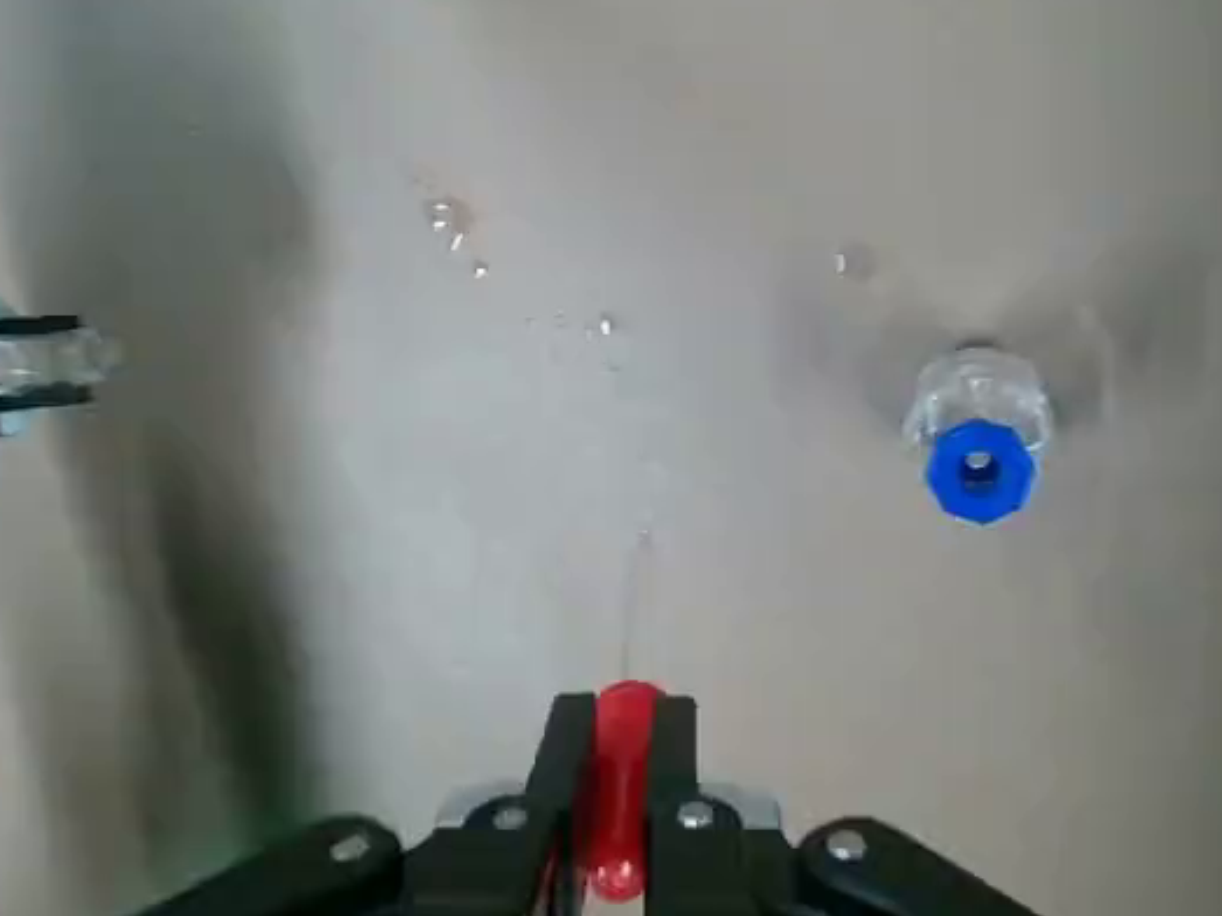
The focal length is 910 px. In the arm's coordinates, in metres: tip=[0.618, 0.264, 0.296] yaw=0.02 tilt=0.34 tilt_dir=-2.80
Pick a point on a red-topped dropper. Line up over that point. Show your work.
Red-topped dropper: pixel (615, 786)
Spot straight below the gripper: (861, 406)
Gap right in the image ≈ 0.005 m, after correcting for the viewing angle (in raw pixels, the point is left of the landing spot)
Gap up in the image ≈ 0.004 m
Image right, in the arm's axes = (cos(yaw), sin(yaw)) = (cos(0.02), sin(0.02)) = (1.000, 0.020)
Image up, in the arm's axes = (-sin(yaw), cos(yaw)) = (-0.020, 1.000)
Move = gap right * image right + gap up * image up = 0.005 * (1.000, 0.020) + 0.004 * (-0.020, 1.000) = (0.005, 0.004) m
Target = tip + move = (0.618, 0.264) + (0.005, 0.004) = (0.623, 0.268) m
Distance to move = sqrt(0.005^2 + 0.004^2) = 0.006 m
Lined up to begin with (within 0.02 m)? 0.006 < 0.02, so yes
